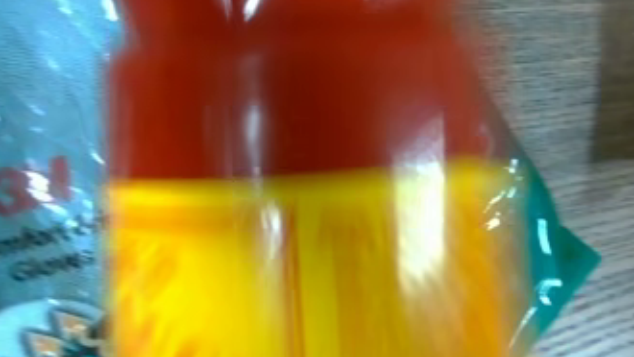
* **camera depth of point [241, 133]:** 76 millimeters.
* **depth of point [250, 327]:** 71 millimeters.
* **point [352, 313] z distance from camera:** 72 millimeters.
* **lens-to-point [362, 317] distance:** 72 millimeters.
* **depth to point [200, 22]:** 82 millimeters.
